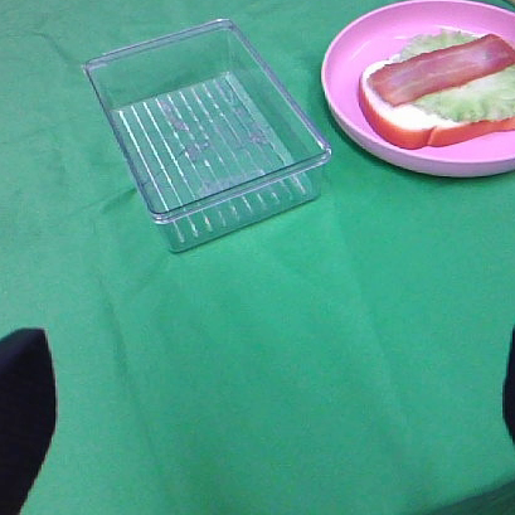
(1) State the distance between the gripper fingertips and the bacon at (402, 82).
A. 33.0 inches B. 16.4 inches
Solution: B
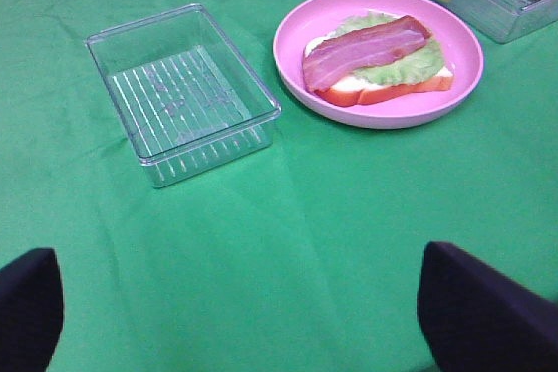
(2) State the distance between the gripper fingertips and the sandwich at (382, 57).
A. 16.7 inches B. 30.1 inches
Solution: A
